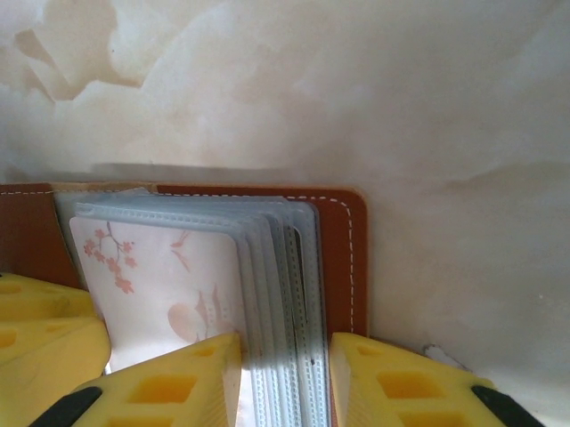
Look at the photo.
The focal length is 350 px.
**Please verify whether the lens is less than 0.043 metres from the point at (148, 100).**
no

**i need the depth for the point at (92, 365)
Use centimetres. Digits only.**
10.4

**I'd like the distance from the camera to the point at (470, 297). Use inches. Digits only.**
3.1

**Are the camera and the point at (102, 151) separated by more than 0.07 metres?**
yes

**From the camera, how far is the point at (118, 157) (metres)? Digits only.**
0.104

